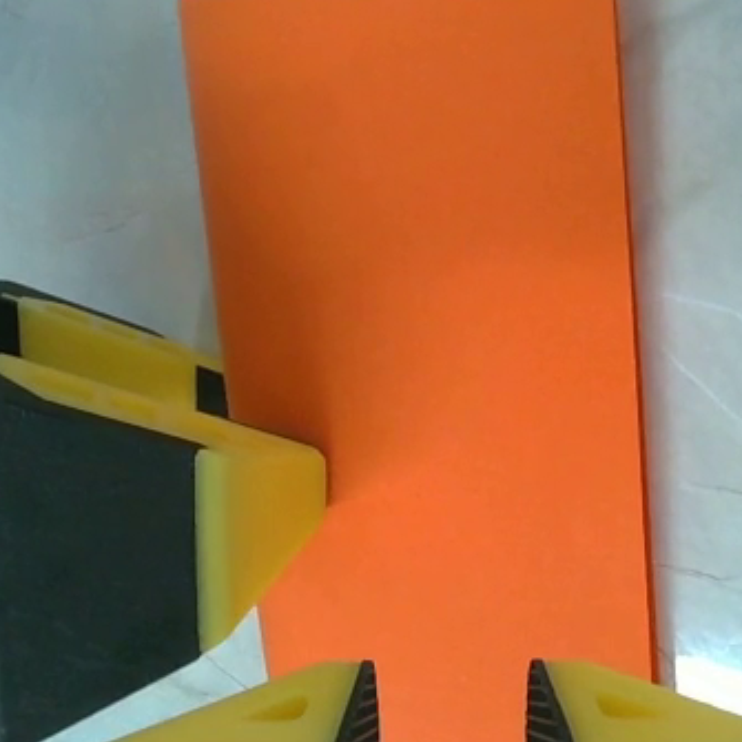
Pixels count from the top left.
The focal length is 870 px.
Sideways move to line up with the orange paper sheet at 406,96, please. -> Left: 8 mm.
What forward distance along the approach axis separates the fingertips from the orange paper sheet at 406,96? -> 97 mm.
